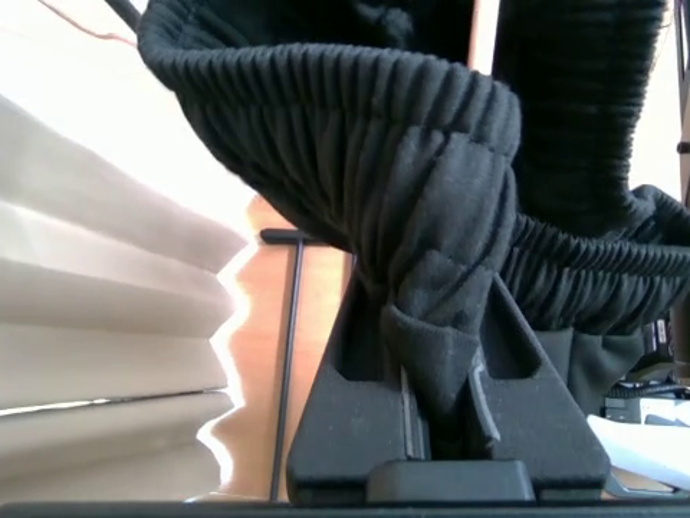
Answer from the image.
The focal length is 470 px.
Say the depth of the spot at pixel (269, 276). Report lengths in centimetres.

around 137.8 centimetres

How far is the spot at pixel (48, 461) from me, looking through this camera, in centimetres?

around 76.6 centimetres

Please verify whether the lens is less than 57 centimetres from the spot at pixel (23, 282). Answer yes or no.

no

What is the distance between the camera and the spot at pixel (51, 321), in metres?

around 0.783 metres

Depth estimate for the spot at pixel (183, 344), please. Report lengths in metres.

around 1.170 metres

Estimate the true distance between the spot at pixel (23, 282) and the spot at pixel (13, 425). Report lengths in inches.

around 8.0 inches

